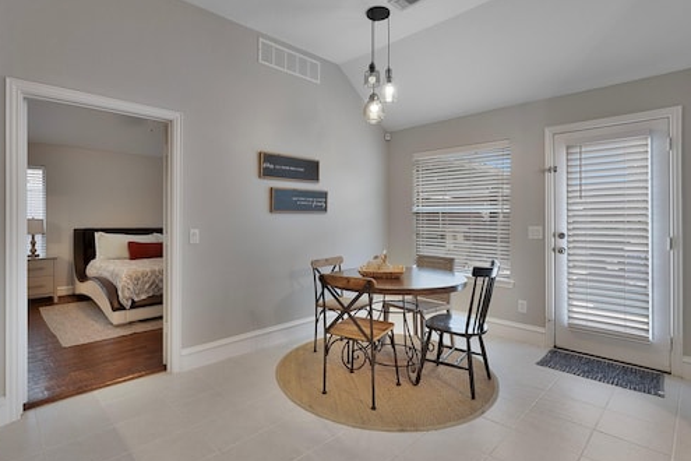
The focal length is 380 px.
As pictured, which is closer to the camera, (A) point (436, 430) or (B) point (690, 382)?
(A) point (436, 430)

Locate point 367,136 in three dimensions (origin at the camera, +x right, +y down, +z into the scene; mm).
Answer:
(272, -1178, 4722)

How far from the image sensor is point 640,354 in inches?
130

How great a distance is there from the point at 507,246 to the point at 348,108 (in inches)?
91.8

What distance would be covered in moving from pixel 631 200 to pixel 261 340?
3473 millimetres

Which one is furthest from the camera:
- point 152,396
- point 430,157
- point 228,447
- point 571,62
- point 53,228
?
point 53,228

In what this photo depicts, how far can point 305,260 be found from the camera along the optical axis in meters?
4.02

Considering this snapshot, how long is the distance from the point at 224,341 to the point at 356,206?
2129 millimetres

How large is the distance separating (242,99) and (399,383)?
8.99 ft

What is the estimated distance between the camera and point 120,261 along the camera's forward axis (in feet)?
16.6

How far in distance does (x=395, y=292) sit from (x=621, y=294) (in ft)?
7.14

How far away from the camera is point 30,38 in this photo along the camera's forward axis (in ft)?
7.59

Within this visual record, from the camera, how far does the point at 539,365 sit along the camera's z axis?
3.33 m

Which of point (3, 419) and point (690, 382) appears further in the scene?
point (690, 382)

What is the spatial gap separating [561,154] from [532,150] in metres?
0.28

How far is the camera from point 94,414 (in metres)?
2.43

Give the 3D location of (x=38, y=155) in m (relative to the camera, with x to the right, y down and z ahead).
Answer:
(-4.44, -1.09, 5.38)

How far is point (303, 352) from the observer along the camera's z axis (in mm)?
3574

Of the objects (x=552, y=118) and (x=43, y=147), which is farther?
(x=43, y=147)

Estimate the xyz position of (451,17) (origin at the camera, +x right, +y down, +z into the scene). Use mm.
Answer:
(912, -1842, 3260)

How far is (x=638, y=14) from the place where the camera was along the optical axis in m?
2.80

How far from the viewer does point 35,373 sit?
295cm

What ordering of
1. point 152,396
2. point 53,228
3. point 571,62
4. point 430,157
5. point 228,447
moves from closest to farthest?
point 228,447
point 152,396
point 571,62
point 430,157
point 53,228
